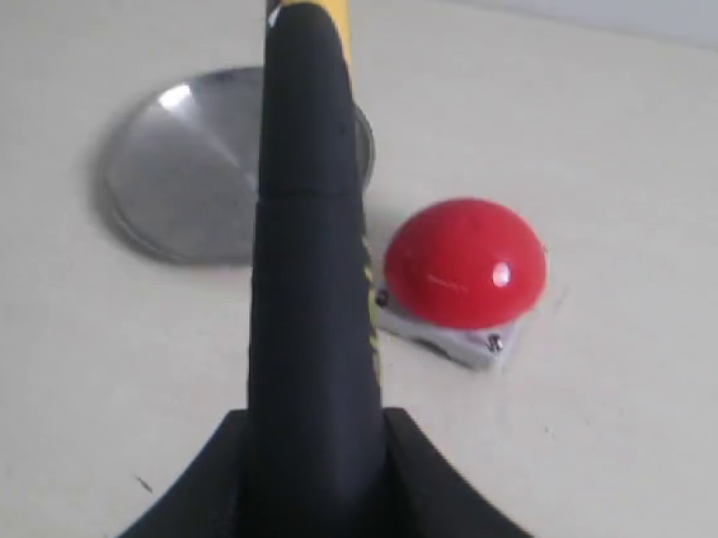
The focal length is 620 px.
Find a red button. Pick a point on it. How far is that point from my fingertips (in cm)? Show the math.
Where the fingertips would meet: pixel (317, 454), depth: about 12.0 cm
Red button: pixel (464, 261), depth: about 34.2 cm
Ahead = object depth - fingertip depth = 34.2 - 12.0 = 22.2 cm
Right of the fingertips: about 8.3 cm
Down from the fingertips: about -4.3 cm
Total distance = sqrt(ahead^2 + right^2 + down^2) = sqrt(22.2^2 + 8.3^2 + (-4.3)^2) = 24.1 cm
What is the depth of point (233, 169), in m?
0.48
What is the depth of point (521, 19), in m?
0.55
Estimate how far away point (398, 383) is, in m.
0.38
